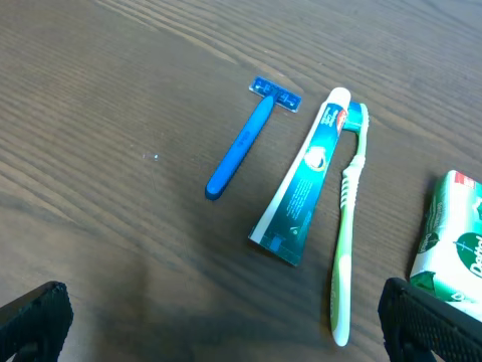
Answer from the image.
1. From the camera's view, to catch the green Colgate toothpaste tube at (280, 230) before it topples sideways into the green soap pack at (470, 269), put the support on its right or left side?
right
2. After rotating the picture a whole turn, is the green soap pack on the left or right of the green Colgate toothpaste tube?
right
